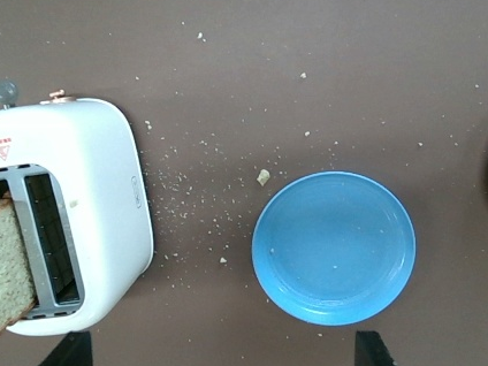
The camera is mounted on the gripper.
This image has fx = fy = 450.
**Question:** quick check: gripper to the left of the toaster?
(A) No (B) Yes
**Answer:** (A) No

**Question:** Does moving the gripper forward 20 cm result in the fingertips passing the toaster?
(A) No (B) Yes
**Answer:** (A) No

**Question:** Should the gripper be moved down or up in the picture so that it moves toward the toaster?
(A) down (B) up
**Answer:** (B) up

